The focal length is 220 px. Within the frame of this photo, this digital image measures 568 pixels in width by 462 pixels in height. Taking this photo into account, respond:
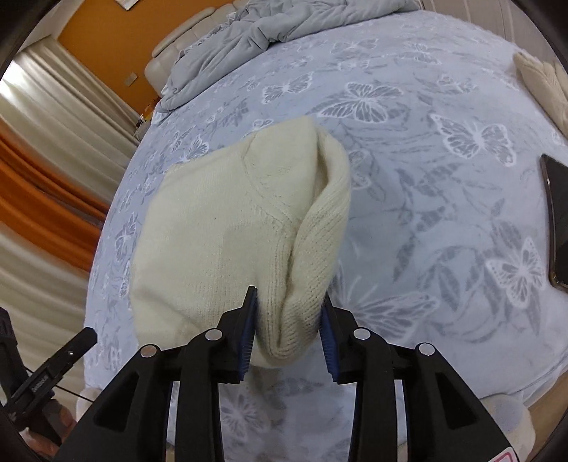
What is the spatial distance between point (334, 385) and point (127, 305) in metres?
0.390

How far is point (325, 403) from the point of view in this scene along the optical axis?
13.8cm

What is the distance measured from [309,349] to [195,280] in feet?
0.351

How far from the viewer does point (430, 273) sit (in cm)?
14.6

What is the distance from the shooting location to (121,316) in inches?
13.04

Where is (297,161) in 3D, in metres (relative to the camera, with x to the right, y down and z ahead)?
(0.010, -0.063, 0.171)

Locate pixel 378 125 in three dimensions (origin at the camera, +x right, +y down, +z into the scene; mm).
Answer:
(117, -143, 233)

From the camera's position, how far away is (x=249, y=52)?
68.4 cm

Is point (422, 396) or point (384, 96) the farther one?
point (384, 96)

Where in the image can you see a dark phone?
[557,220]

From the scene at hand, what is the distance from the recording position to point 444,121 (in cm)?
18.9

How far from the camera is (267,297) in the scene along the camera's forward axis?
12.2 centimetres

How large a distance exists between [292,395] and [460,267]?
175 mm

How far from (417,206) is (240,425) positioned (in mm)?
272

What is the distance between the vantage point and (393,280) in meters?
0.160

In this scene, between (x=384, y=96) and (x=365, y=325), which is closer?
(x=365, y=325)

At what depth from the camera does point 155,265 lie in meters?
0.173
